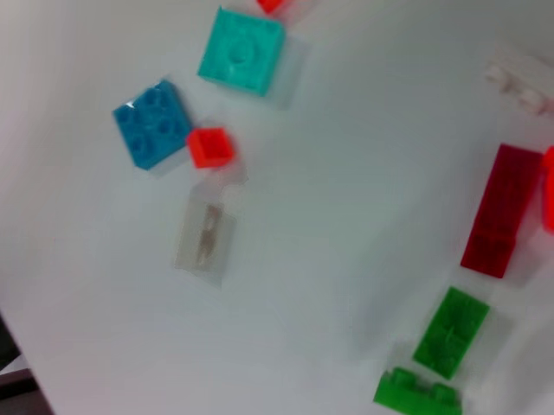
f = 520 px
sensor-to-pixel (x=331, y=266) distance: 8.8 inches
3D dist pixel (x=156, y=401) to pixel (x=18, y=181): 5.4 inches
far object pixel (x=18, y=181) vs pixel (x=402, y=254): pixel (x=18, y=181)
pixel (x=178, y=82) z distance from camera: 10.0 inches
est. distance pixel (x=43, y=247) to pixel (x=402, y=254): 7.1 inches
